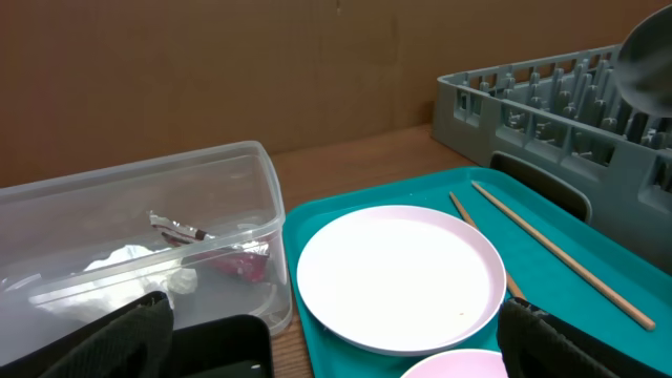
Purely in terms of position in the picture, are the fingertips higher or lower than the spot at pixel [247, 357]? higher
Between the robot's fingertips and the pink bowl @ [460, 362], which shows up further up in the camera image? the robot's fingertips
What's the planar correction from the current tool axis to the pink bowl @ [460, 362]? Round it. 7 cm right, 11 cm down
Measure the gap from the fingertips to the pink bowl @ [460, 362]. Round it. 15 cm
